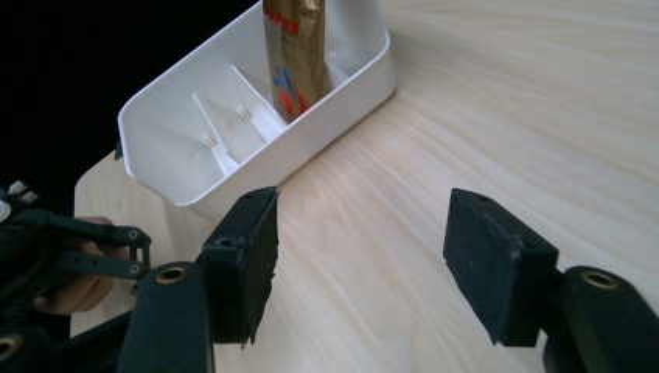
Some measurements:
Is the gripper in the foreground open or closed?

The gripper is open, with a clear gap between its two jaws.

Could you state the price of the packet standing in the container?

The price of the packet cannot be determined from the photograph.

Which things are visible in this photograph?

The photograph shows a white container with dividers, a shiny gold-brown packet, a light wood-grain surface, black gripper parts and part of a hand.

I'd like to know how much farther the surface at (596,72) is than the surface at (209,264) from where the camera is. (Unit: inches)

6.8 inches.

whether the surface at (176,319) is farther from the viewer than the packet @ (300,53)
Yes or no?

No.

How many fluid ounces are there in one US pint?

There are 16 US fluid ounces in one US pint.

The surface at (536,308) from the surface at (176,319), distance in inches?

2.8 inches.

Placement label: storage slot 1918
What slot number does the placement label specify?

The placement label specifies slot 1918.

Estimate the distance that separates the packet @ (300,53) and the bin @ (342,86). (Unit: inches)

1.6 inches.

